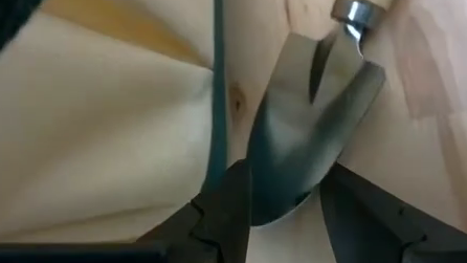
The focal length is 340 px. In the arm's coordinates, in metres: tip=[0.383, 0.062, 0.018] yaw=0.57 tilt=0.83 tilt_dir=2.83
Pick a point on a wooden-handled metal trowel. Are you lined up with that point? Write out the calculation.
Wooden-handled metal trowel: pixel (321, 119)
Spot straight below the gripper: (287, 174)
Error right in the picture: about 0.015 m
Error up in the picture: about 0.016 m
Picture right, in the arm's axes = (cos(yaw), sin(yaw)) = (cos(0.57), sin(0.57)) = (0.842, 0.540)
Picture up, in the arm's axes = (-sin(yaw), cos(yaw)) = (-0.540, 0.842)
Move = error right * picture right + error up * picture up = 0.015 * (0.842, 0.540) + 0.016 * (-0.540, 0.842) = (0.004, 0.022) m
New position = tip + move = (0.383, 0.062) + (0.004, 0.022) = (0.387, 0.084) m
Distance to move = sqrt(0.004^2 + 0.022^2) = 0.022 m
Lined up (within 0.02 m)? 0.022 >= 0.02, so no
